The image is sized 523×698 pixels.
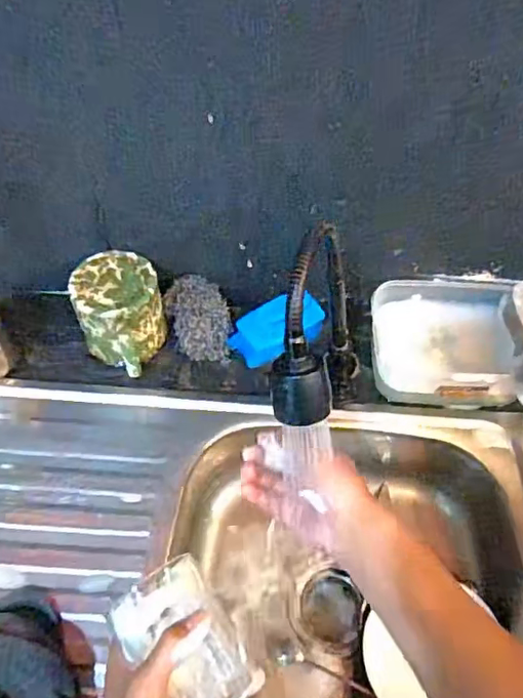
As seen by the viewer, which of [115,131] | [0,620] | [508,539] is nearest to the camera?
[0,620]

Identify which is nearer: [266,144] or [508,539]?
[508,539]

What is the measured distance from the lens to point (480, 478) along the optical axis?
643mm

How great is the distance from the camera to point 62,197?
694 mm

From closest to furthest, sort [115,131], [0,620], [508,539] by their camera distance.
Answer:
[0,620]
[508,539]
[115,131]

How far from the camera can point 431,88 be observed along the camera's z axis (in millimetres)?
636

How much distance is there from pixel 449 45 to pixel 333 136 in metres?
0.158

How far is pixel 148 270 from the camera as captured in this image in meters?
0.677

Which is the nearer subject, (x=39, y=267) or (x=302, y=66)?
(x=302, y=66)

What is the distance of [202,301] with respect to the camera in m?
0.724

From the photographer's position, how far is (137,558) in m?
0.596

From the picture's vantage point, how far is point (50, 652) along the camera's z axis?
20.64 inches

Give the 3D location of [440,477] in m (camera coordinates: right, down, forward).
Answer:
(0.216, 0.154, 0.687)

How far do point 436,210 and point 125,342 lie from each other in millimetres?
406

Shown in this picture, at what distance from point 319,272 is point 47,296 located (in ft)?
1.109

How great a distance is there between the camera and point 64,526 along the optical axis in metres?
0.619

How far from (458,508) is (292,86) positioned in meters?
0.530

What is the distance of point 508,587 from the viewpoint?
0.613 m

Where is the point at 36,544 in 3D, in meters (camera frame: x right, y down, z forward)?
(-0.233, 0.202, 0.610)

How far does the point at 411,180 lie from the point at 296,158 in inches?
5.61

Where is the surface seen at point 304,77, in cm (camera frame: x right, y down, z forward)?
(4.9, -31.1, 64.0)

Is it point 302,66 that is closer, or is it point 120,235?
point 302,66

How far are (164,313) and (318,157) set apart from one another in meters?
0.271
